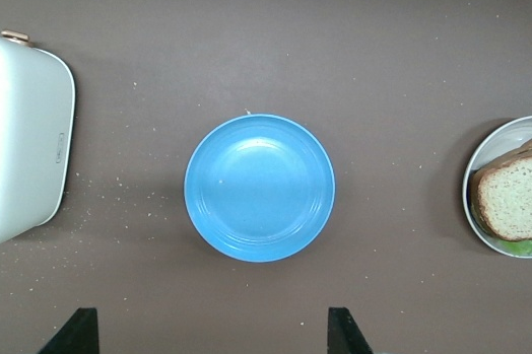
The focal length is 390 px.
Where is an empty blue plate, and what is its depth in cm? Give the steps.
Position in the image: (259, 187)
Edge pixels: (184, 188), (335, 188)
Span in pixels = 335 - 184 = 151 px
Actual span ≈ 19.9 cm
Distance from the camera = focal length × actual span / span in pixels = 390 × 19.9 / 151 = 51.4 cm
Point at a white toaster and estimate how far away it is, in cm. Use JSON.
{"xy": [12, 154], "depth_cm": 38.0}
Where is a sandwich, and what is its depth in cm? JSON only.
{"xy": [523, 193], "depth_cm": 50.1}
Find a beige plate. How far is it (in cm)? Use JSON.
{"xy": [504, 135], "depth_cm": 53.6}
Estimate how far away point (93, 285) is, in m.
0.550
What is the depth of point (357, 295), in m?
0.563
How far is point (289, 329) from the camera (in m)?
0.566
